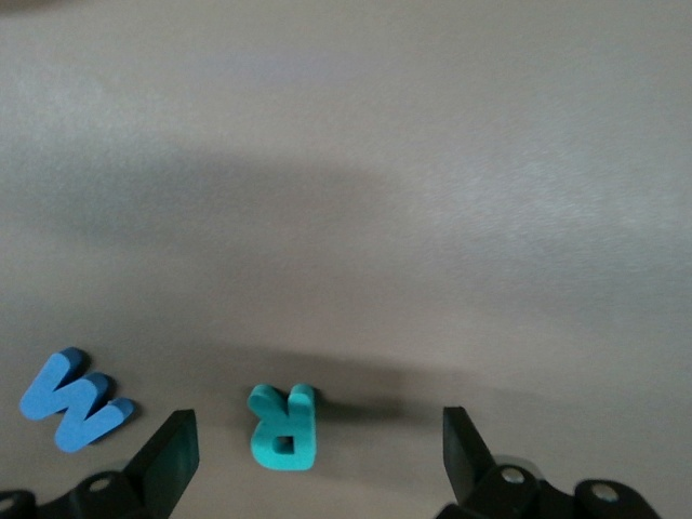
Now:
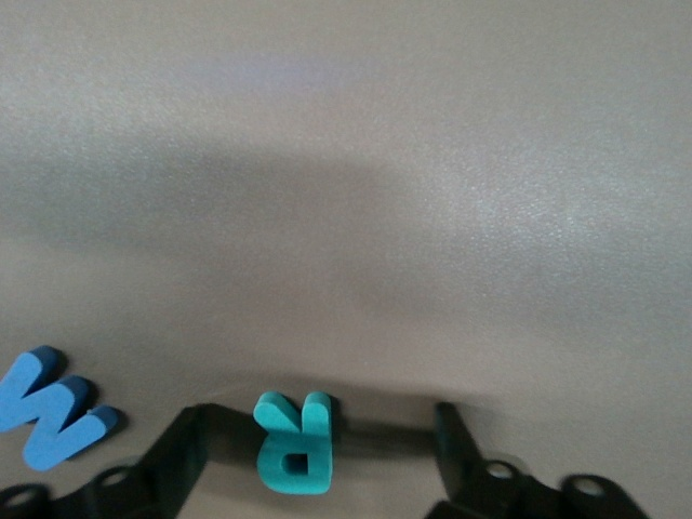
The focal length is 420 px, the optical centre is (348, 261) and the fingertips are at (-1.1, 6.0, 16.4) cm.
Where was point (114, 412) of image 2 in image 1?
[130, 403]
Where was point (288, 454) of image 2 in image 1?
[277, 437]
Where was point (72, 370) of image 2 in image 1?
[95, 367]
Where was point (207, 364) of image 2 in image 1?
[208, 360]
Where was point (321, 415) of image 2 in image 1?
[305, 403]
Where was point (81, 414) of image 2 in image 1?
[103, 404]
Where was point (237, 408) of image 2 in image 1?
[234, 395]
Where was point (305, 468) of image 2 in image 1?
[292, 448]
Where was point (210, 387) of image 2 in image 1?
[211, 380]
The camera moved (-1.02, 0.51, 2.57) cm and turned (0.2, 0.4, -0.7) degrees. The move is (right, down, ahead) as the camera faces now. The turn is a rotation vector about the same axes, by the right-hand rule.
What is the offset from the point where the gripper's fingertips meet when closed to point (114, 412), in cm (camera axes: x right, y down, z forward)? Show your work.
Same point in image 1: (130, 403)
Lens distortion: small
Without the rotation = (130, 403) rotated by (-0.2, -0.4, 0.7) degrees = (124, 402)
Shift in x = 124 - 114 = 10 px
Pixels from centre = 124 - 348 = -224 px
Depth = (focal length * move right - pixels from centre * move ahead) / shift = (420 * (-1.02) - (-224) * 2.57) / 10 = (-428.4 - (-575.68)) / 10 = 147.28 / 10 = 14.7 cm
Right of the camera ~ -8.3 cm
Down from the camera ~ 5.4 cm
Offset = (right, down, depth) - fingertips = (-8.3, 5.4, 14.7) - (-1.1, 6.0, 16.4) = (-7.2, -0.6, -1.7) cm
Would the fingertips close on that exact spot? no
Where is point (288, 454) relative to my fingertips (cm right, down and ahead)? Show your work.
Same point in image 1: (277, 437)
Lens distortion: small
Without the rotation = (277, 437) rotated by (-0.2, -0.4, 0.7) degrees = (272, 438)
Shift in x = 272 - 288 = -16 px
Pixels from centre = 272 - 348 = -76 px
Depth = (focal length * move right - pixels from centre * move ahead) / shift = (420 * (-1.02) - (-76) * 2.57) / (-16) = (-428.4 - (-195.32)) / (-16) = -233.08 / (-16) = 14.6 cm
Right of the camera = (x - centre x) * depth / focal length = (288 - 348) * 14.6 / 420 = -2.1 cm
Down from the camera = (y - centre y) * depth / focal length = (454 - 261) * 14.6 / 420 = 6.7 cm
Offset = (right, down, depth) - fingertips = (-2.1, 6.7, 14.6) - (-1.1, 6.0, 16.4) = (-1.0, 0.7, -1.8) cm
Would the fingertips close on that exact spot? yes
